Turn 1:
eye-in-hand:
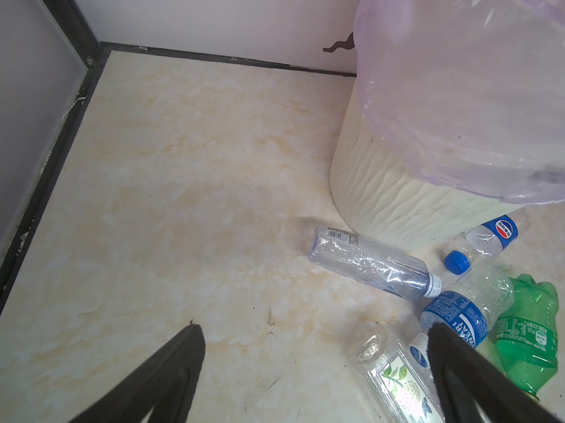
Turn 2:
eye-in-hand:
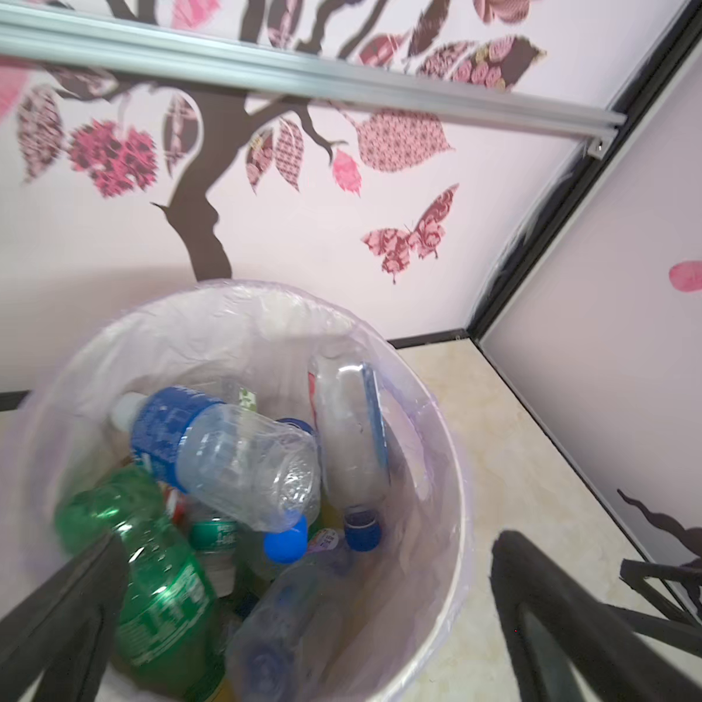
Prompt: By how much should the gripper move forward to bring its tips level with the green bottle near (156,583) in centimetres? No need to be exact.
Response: 9

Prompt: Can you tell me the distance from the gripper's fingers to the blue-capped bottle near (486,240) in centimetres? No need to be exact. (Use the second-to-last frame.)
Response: 37

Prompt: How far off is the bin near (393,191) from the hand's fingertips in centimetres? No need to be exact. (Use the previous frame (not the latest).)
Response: 19

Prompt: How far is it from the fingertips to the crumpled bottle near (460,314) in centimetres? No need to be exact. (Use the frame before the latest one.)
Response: 27

